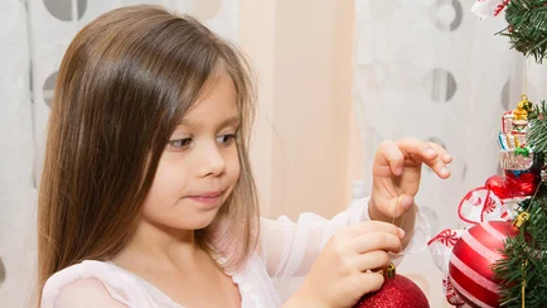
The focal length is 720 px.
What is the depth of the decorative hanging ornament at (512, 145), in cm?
70.8
